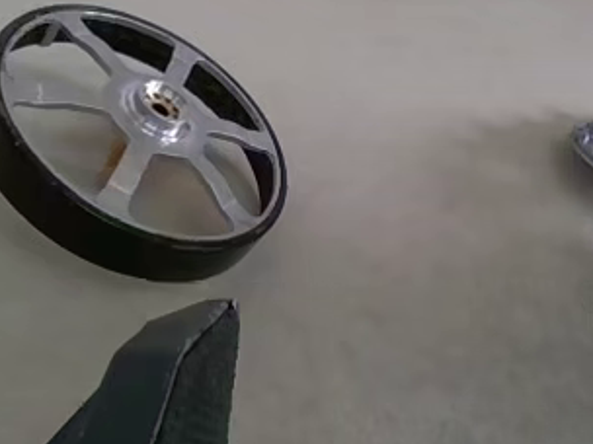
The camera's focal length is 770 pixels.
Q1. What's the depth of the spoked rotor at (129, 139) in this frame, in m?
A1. 0.202 meters.

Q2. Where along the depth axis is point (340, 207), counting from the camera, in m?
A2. 0.243 meters.

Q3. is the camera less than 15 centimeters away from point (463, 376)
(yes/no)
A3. No.

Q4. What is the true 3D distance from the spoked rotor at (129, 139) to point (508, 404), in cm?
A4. 12.3 centimeters.

